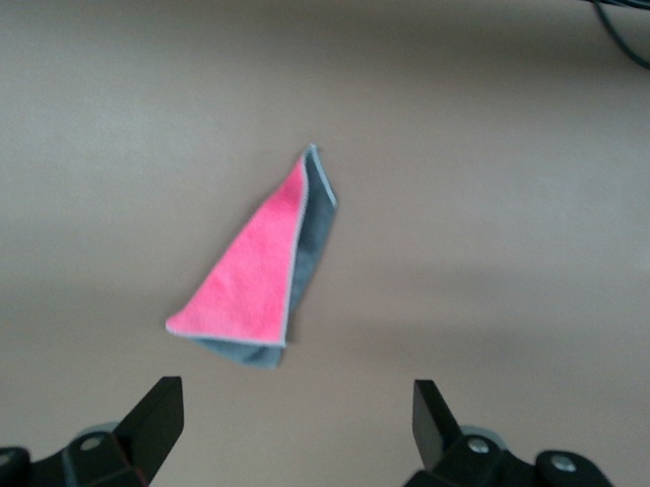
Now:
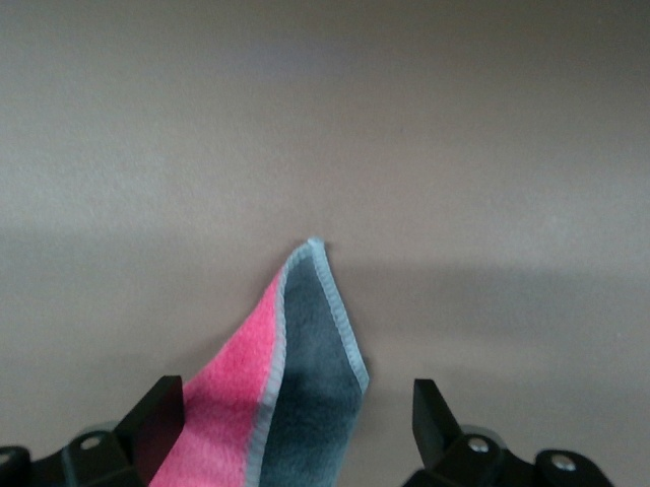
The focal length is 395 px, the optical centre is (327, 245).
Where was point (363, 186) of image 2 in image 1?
[335, 122]
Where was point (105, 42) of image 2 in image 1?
[231, 60]
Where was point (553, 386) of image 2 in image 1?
[412, 207]
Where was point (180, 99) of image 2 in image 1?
[262, 85]
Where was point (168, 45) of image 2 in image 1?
[257, 62]
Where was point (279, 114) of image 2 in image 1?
[302, 92]
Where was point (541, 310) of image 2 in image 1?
[408, 176]
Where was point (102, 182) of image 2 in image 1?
[230, 118]
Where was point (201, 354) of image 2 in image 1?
[269, 190]
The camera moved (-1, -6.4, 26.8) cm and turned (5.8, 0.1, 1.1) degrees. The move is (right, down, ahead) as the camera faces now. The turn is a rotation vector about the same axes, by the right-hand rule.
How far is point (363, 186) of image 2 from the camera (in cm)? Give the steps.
In image 1: (335, 122)
Lens distortion: small
Without the rotation = (335, 122) rotated by (-5.8, -0.1, -1.1) degrees = (332, 165)
Shift in x = 332 − 363 = -31 px
Pixels from centre = 332 − 327 = 5 px
Depth = (focal length × move right − pixels from centre × move ahead) / shift = (395 × (-1) − 5 × 26.8) / (-31) = (-395 − 134) / (-31) = -529 / (-31) = 17.1 cm
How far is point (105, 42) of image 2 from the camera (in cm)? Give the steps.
In image 1: (231, 60)
Lens distortion: small
Without the rotation = (231, 60) rotated by (-5.8, -0.1, -1.1) degrees = (231, 108)
Shift in x = 231 − 105 = 126 px
Pixels from centre = 231 − 327 = -96 px
Depth = (focal length × move right − pixels from centre × move ahead) / shift = (395 × (-1) − (-96) × 26.8) / 126 = (-395 − (-2572.8)) / 126 = 2177.8 / 126 = 17.3 cm
